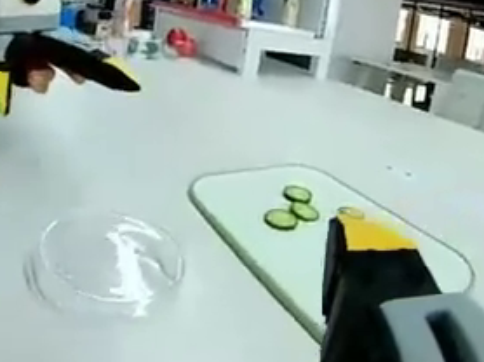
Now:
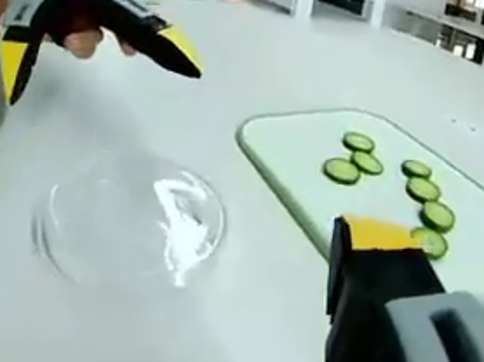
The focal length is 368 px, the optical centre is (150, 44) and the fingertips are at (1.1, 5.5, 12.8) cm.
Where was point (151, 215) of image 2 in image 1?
[117, 258]
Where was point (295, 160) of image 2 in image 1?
[240, 212]
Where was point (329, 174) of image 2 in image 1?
[270, 223]
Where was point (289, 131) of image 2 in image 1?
[235, 187]
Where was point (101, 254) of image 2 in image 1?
[79, 289]
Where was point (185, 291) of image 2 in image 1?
[149, 323]
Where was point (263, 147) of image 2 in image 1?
[212, 201]
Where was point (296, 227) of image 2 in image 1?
[244, 268]
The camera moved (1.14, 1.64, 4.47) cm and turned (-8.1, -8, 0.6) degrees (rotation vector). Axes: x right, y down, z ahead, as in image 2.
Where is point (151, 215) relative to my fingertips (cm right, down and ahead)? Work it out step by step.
Match in image 1: (117, 258)
Lens distortion: too large to triangulate
Depth: about 20.9 cm
Right of the camera: about 0.1 cm
Down from the camera: about 10.6 cm
Offset = (right, down, depth) - fingertips = (0.1, 10.6, 20.9) - (1.1, 5.5, 12.8) = (-1.0, 5.1, 8.1) cm
If I closed now, would that point be between the fingertips? no
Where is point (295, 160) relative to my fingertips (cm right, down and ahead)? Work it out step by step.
Match in image 1: (240, 212)
Lens distortion: too large to triangulate
Depth: about 26.9 cm
Right of the camera: about 11.6 cm
Down from the camera: about 9.4 cm
Offset = (right, down, depth) - fingertips = (11.6, 9.4, 26.9) - (1.1, 5.5, 12.8) = (10.5, 3.9, 14.1) cm
If I closed now, would that point be between the fingertips? no
